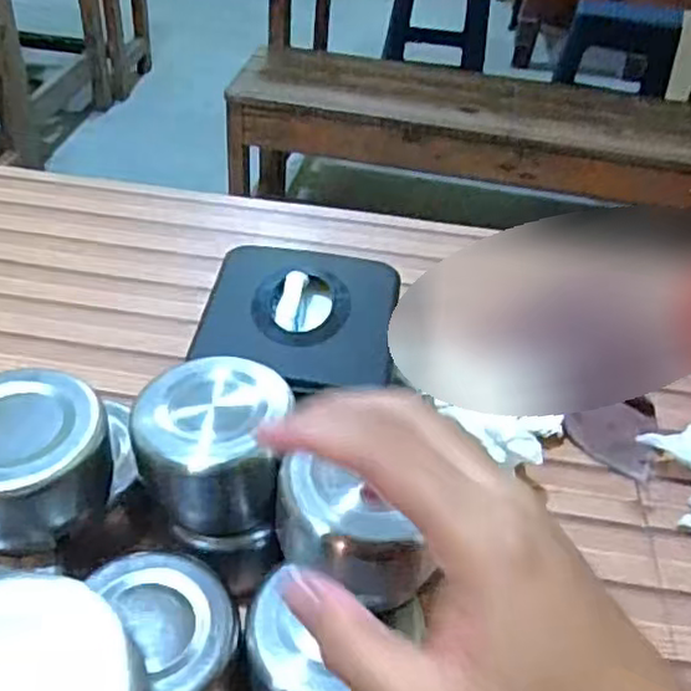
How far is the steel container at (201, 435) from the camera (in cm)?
39.0
